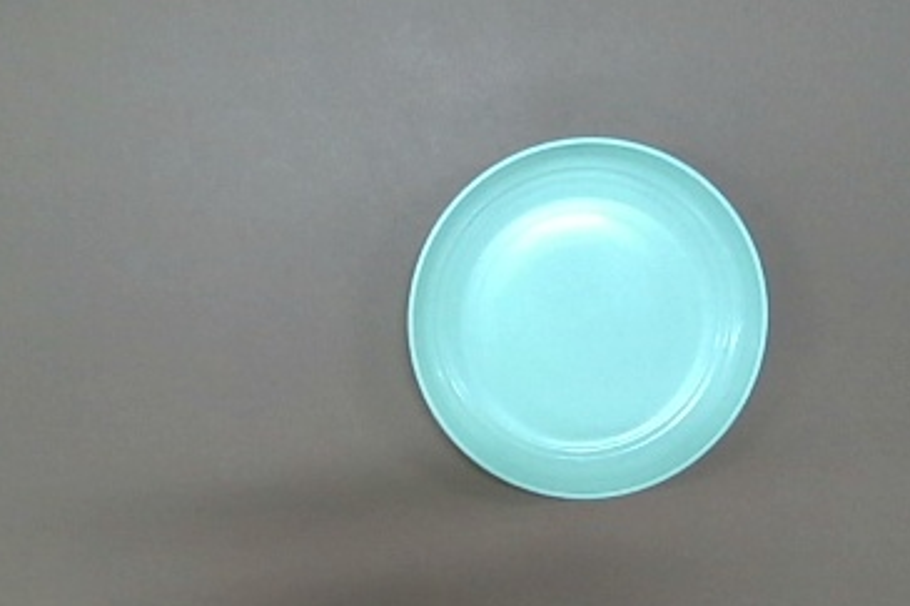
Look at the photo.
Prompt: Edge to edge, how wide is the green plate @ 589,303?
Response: about 19.6 centimetres

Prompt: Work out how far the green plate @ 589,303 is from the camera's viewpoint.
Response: about 54.3 centimetres

